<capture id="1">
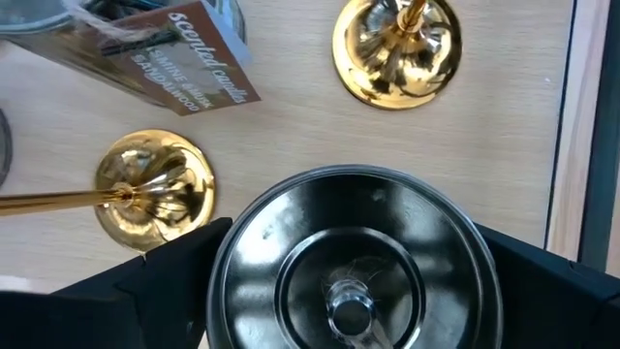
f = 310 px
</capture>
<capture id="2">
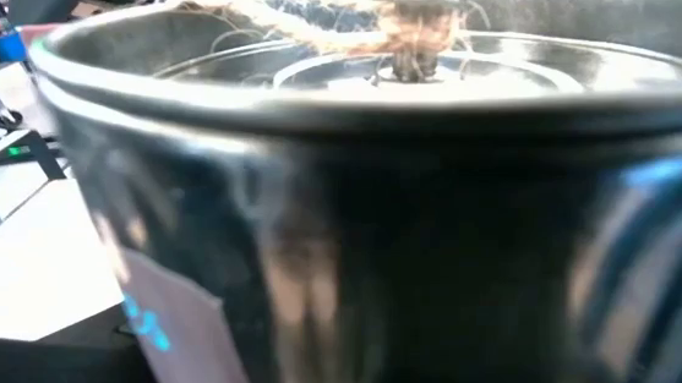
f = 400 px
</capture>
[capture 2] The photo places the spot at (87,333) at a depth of 6.1 cm.
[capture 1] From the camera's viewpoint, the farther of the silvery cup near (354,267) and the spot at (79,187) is the spot at (79,187).
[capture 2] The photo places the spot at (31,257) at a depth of 43.8 cm.
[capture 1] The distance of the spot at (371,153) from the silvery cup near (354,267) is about 9.9 cm.
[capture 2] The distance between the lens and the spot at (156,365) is 6.4 cm.
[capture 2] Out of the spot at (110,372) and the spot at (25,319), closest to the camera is the spot at (110,372).
